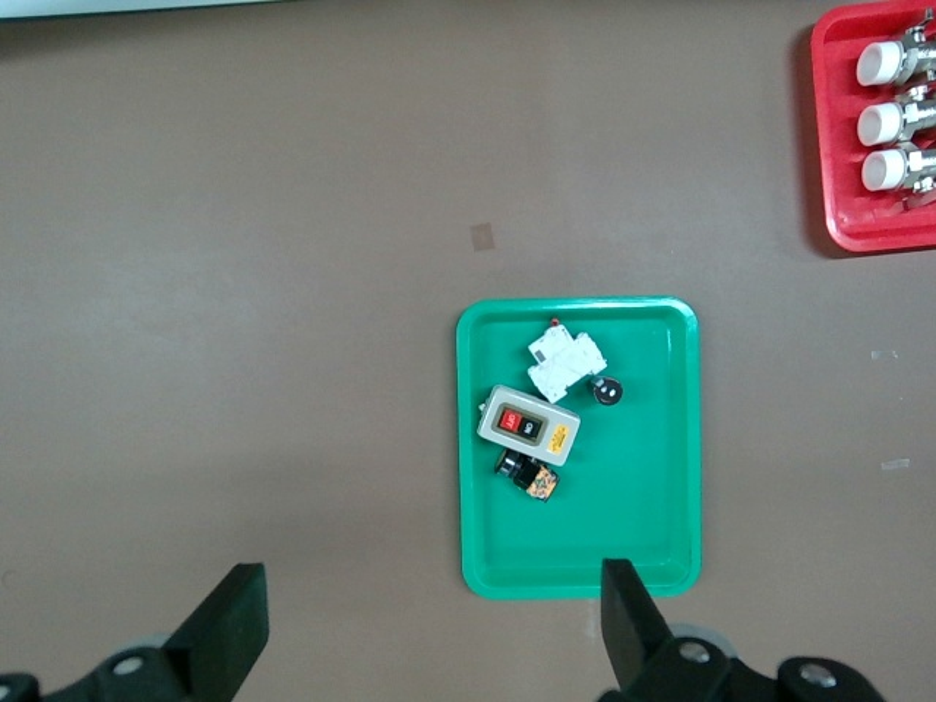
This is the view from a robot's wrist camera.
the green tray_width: 10 inches.
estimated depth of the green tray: 25 inches.
